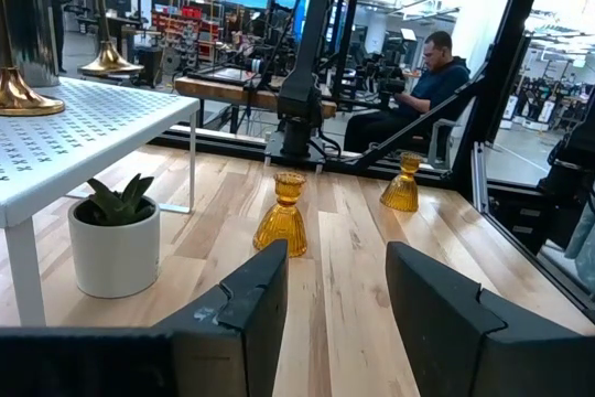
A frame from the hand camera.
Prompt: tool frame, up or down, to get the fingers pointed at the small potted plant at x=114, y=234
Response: Down.

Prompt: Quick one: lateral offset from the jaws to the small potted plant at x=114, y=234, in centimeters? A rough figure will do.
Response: Left: 18cm.

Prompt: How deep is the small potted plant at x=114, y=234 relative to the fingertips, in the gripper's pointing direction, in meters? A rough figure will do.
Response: 0.18m.

